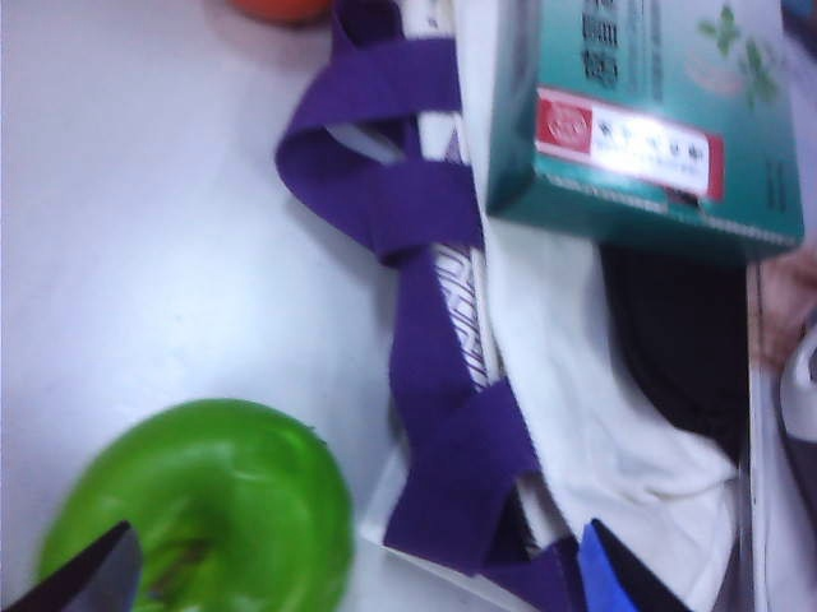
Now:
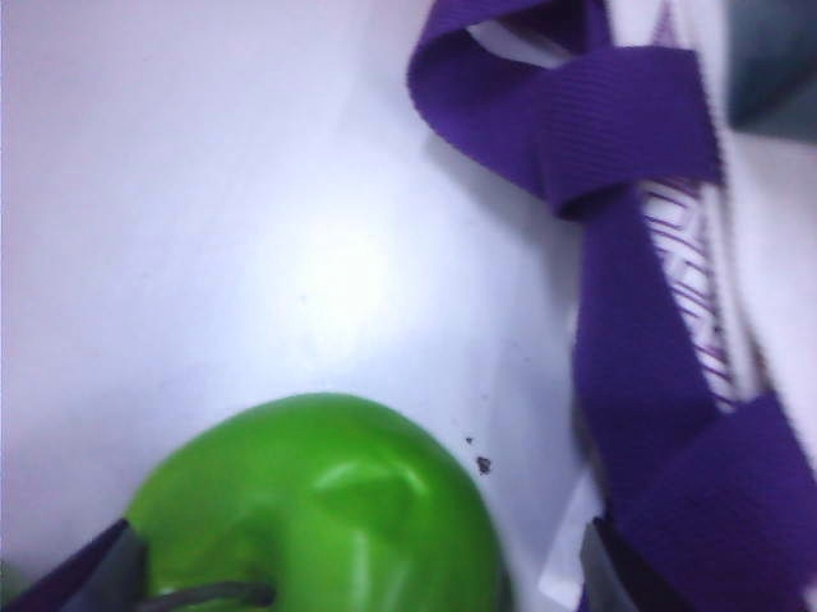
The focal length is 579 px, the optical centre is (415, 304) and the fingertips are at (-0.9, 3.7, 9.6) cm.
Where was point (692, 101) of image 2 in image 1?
[467, 196]
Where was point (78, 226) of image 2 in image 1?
out of view
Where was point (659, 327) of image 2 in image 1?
[442, 339]
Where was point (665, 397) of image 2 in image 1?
[444, 384]
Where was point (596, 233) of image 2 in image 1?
[407, 277]
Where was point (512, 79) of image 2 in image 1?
[357, 166]
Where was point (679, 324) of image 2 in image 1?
[454, 337]
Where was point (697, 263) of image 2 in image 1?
[467, 298]
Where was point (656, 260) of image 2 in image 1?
[442, 296]
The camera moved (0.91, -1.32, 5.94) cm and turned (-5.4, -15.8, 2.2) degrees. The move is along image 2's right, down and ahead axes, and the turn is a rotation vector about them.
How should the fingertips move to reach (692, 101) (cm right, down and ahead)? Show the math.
Same point in image 1: (467, 196)
Lens distortion: small
Corrected for the turn = (467, 196) rotated by (5.4, 15.8, -2.2) degrees = (634, 123)
Disparity in x = 634 − 692 = -58 px
Pixels from centre = 634 − 415 = 219 px
Depth = (focal length × move right − pixels from centre × move ahead) ÷ disparity = (579 × 0.91 − 219 × 5.94) ÷ (-58) = (526.89 − 1300.86) ÷ (-58) = -773.97 ÷ (-58) = 13.3 cm
Right of the camera = (x − centre x) × depth ÷ focal length = (692 − 415) × 13.3 ÷ 579 = 6.4 cm
Down from the camera = (y − centre y) × depth ÷ focal length = (101 − 304) × 13.3 ÷ 579 = -4.7 cm
From the fingertips = (right, down, depth) − fingertips = (6.4, -4.7, 13.3) − (-0.9, 3.7, 9.6) = (7.3, -8.4, 3.7) cm
Would closing now pinch that exact spot? no
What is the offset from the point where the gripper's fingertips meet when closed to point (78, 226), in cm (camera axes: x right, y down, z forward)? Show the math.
Same point in image 1: out of view, so can't triangulate
Depth ≈ 19.0 cm
Right of the camera = (x − centre x) × depth ÷ focal length = (78 − 415) × 19.0 ÷ 579 = -11.1 cm
Down from the camera = (y − centre y) × depth ÷ focal length = (226 − 304) × 19.0 ÷ 579 = -2.6 cm
From the fingertips = (right, down, depth) − fingertips = (-11.1, -2.6, 19.0) − (-0.9, 3.7, 9.6) = (-10.2, -6.3, 9.4) cm
Would closing now pinch that exact spot? no
